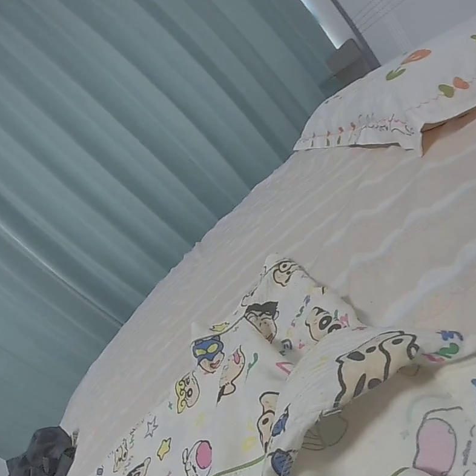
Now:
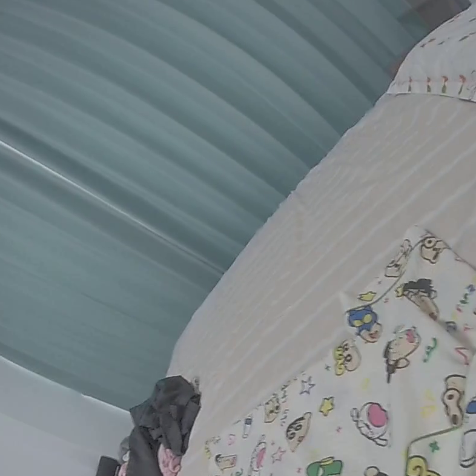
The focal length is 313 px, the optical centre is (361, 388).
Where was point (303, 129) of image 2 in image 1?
[222, 188]
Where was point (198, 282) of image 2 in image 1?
[98, 333]
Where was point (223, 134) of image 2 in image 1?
[140, 181]
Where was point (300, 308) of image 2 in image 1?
[168, 349]
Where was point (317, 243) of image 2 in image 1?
[200, 285]
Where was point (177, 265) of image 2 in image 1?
[80, 313]
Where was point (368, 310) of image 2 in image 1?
[216, 339]
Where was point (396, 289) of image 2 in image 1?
[244, 315]
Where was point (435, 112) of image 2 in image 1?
[327, 160]
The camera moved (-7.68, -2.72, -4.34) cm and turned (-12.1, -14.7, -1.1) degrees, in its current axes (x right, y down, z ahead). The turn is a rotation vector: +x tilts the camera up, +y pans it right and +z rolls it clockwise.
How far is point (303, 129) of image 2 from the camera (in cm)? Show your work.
In image 1: (222, 188)
Lens distortion: too large to triangulate
Depth by eye ≈ 114.5 cm
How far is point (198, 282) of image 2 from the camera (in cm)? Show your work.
In image 1: (98, 333)
Lens distortion: too large to triangulate
Depth by eye ≈ 164.1 cm
